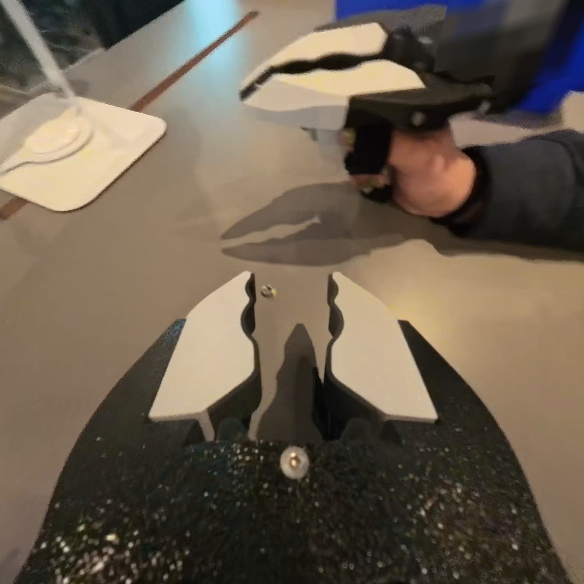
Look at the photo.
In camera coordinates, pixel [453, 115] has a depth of 12.7 cm.
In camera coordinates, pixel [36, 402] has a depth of 17.3 cm.
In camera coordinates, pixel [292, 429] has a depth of 16.0 cm.
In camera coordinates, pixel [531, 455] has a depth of 14.8 cm.
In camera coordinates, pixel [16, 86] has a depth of 177.3 cm.
